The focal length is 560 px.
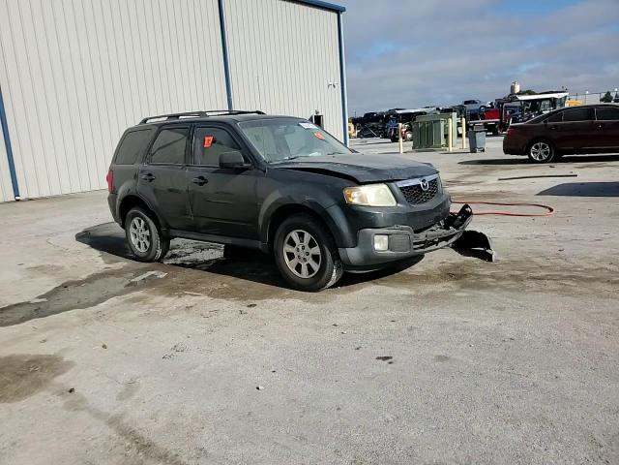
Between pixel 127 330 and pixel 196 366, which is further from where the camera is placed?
pixel 127 330

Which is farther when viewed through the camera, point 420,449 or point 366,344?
point 366,344

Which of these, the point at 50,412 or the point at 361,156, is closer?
the point at 50,412

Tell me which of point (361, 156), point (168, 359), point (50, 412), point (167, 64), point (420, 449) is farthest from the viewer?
point (167, 64)

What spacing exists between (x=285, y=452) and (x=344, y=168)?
3119mm

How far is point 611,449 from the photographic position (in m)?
2.66

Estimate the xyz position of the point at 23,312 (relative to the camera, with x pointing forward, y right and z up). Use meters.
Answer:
(5.57, -2.84, -0.79)

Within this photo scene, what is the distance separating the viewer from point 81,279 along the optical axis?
6.72 m

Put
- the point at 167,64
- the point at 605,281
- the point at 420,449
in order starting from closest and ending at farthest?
the point at 420,449, the point at 605,281, the point at 167,64

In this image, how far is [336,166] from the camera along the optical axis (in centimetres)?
548

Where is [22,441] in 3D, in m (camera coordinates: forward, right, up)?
(3.14, -1.61, -1.17)

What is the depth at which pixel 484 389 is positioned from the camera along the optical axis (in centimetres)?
331

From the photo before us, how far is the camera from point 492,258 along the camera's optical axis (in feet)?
20.0

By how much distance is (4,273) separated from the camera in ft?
23.7

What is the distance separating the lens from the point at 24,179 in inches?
604

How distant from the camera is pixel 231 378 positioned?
3742mm

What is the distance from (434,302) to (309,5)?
67.5 feet

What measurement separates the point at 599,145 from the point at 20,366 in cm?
1527

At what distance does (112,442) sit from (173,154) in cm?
432

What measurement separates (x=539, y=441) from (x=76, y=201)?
1391cm

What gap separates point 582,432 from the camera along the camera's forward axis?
2.81 m

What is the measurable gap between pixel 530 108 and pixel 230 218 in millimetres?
35021

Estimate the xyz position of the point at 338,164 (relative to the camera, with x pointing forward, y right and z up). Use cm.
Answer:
(559, 29, 68)
